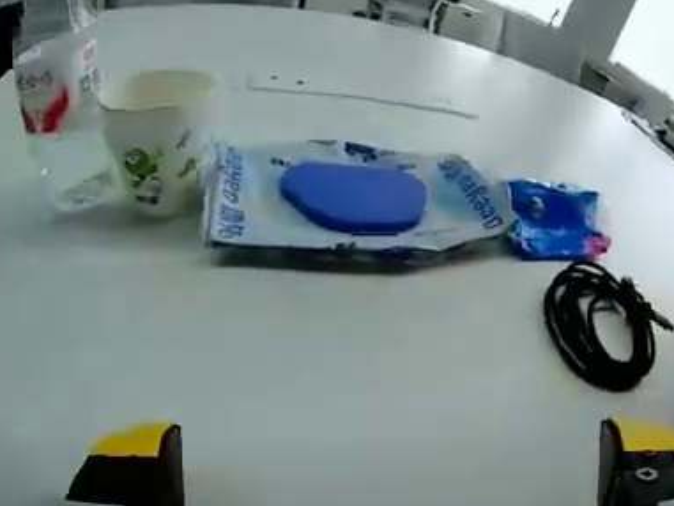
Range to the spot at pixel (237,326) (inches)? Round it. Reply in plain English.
The camera is separated from the spot at pixel (237,326) by 7 in.
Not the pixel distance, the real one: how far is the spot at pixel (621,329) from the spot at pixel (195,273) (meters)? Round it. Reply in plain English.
Between the spot at pixel (621,329) and the spot at pixel (195,273), the distance is 0.31 m.
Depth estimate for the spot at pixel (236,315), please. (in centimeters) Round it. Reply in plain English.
Seen from the camera, the spot at pixel (236,315) lies at a depth of 19 cm.
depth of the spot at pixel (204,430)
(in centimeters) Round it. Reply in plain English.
The estimated depth of the spot at pixel (204,430) from the camera is 14 cm.
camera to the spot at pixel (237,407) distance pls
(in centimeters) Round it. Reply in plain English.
From the viewpoint of this photo, the spot at pixel (237,407) is 15 cm away.
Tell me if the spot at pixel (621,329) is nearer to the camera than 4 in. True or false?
false
